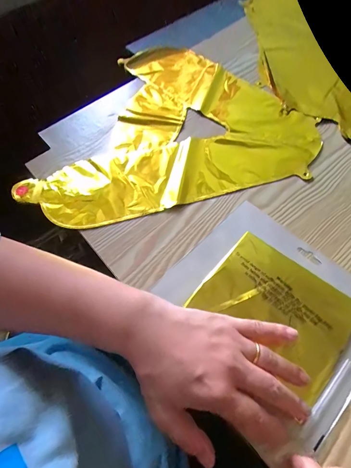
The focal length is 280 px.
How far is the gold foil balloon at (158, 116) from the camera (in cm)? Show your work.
Edges: (11, 190), (317, 120)
Actual size ~ 44.5 cm
Apparent size = sqrt((317 - 11)**2 + (190 - 120)**2) = 314 px
Depth = focal length * actual size / apparent size = 280 * 44.5 / 314 = 39.7 cm
